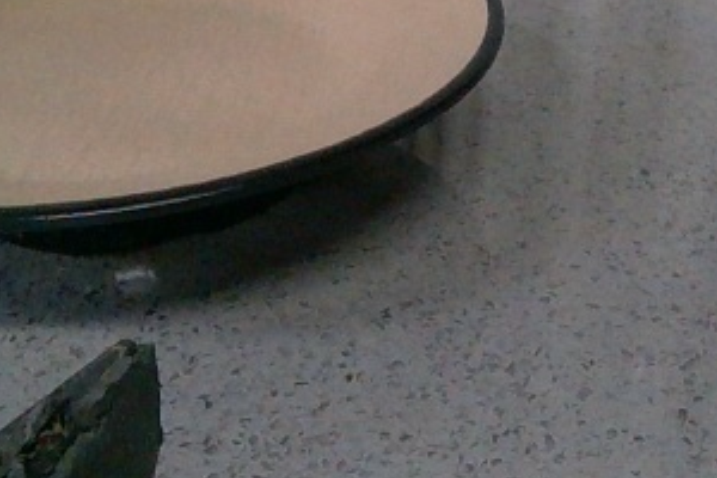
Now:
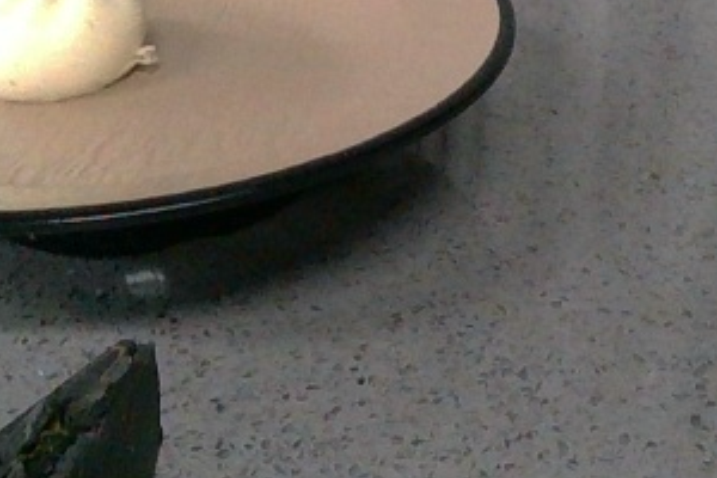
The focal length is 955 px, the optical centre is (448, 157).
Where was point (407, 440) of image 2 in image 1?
[395, 436]
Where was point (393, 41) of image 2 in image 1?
[382, 38]
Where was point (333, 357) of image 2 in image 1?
[321, 353]
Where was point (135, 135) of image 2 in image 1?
[123, 132]
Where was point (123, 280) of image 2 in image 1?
[112, 278]
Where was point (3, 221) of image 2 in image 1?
out of view
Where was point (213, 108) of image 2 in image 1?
[203, 106]
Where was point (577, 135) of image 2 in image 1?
[567, 131]
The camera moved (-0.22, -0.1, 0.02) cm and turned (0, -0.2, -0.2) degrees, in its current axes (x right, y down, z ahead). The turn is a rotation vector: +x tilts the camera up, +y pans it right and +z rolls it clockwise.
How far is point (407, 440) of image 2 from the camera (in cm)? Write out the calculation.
Same point in image 1: (395, 436)
Lens distortion: small
Without the rotation = (395, 436) rotated by (0, 0.2, 0.2) degrees = (397, 436)
Shift in x = 397 - 407 = -10 px
Pixels from centre = 397 - 448 = -51 px
Depth = (focal length * move right - pixels from centre * move ahead) / shift = (955 * (-0.22) - (-51) * 0.02) / (-10) = (-210.1 - (-1.02)) / (-10) = -209.08 / (-10) = 20.9 cm
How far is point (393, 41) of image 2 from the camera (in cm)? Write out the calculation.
Same point in image 1: (382, 38)
Lens distortion: small
Without the rotation = (382, 38) rotated by (0, 0.2, 0.2) degrees = (386, 38)
Shift in x = 386 - 393 = -7 px, too small to triangulate
Estimated depth ~ 30.0 cm
